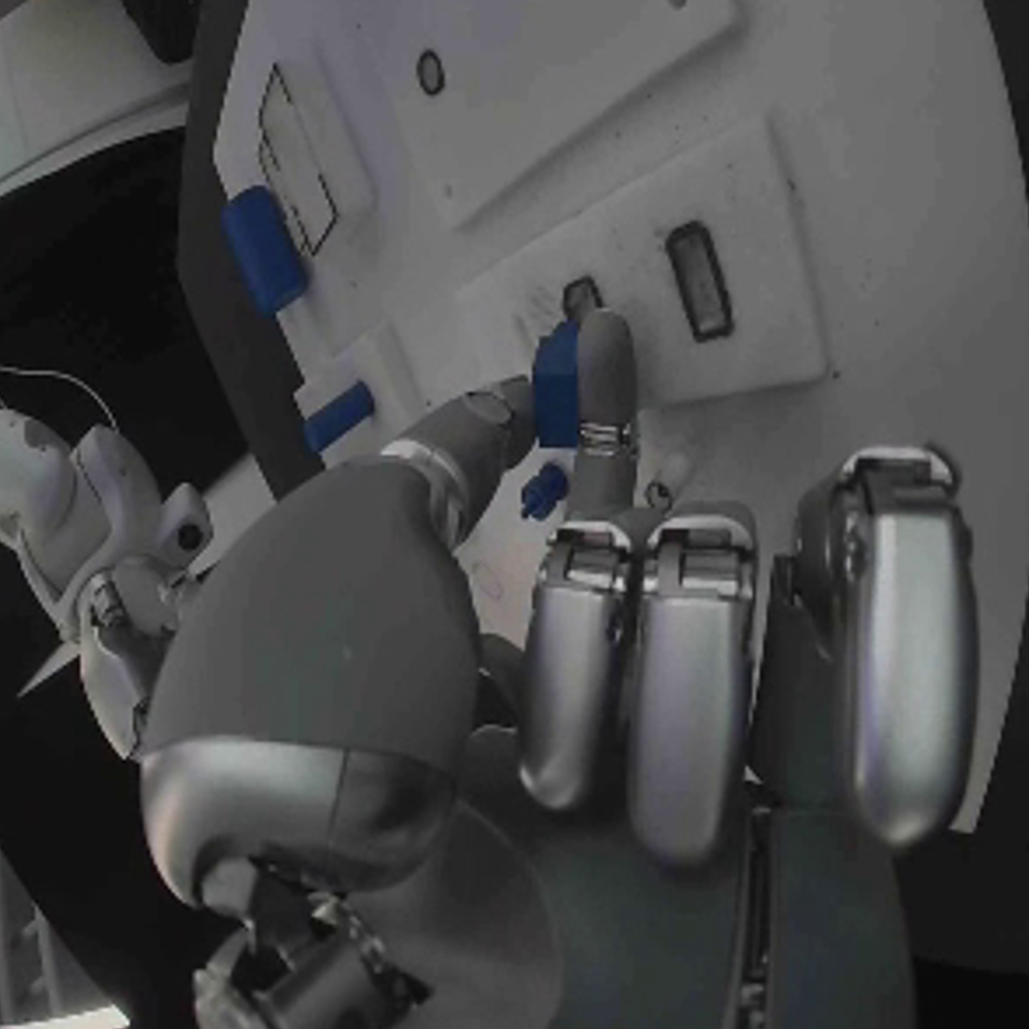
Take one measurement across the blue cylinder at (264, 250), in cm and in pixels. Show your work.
Physical span ≈ 5.9 cm
Edges: (240, 192), (286, 302)
Span in the image = √((286 − 240)² + (302 − 192)²) = 119 px
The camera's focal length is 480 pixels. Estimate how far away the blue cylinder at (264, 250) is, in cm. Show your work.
Distance from the camera = focal length × physical span / span in the image = 480 × 5.9 / 119 = 23.8 cm
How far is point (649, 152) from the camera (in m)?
0.105
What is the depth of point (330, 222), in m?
0.183
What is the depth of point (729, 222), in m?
0.092
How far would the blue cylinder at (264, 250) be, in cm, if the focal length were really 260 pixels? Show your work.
Distance from the camera = focal length × physical span / span in the image = 260 × 5.9 / 119 = 12.9 cm
